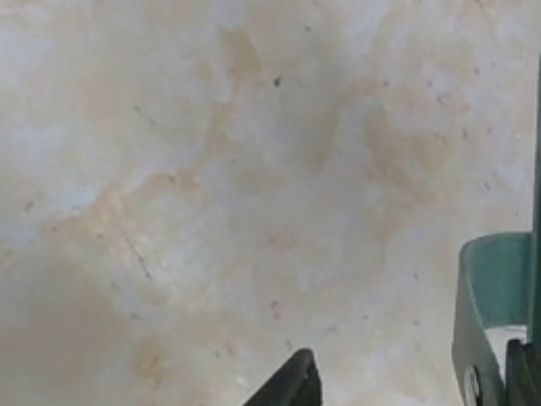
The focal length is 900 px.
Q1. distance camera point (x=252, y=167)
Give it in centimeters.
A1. Depth: 33 cm.

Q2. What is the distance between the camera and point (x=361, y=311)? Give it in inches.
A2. Roughly 13 in.

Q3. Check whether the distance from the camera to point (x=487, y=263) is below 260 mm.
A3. yes

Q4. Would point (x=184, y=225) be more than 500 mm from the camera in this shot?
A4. no

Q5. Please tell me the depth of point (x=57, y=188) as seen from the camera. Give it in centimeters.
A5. Looks like 30 cm.

